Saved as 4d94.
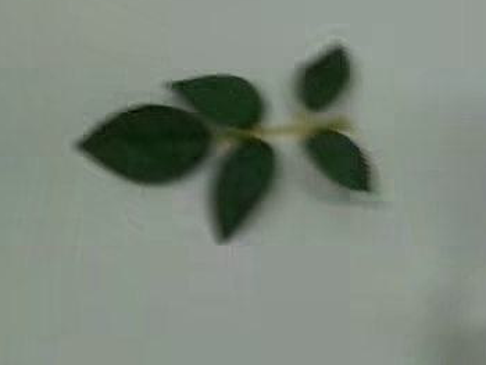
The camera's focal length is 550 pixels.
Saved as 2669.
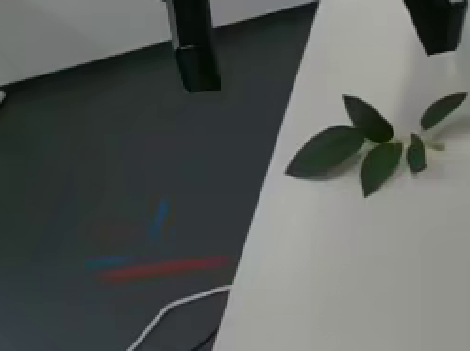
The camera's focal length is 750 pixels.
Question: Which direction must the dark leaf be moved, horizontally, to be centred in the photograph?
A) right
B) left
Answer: B

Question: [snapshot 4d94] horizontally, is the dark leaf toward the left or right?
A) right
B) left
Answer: B

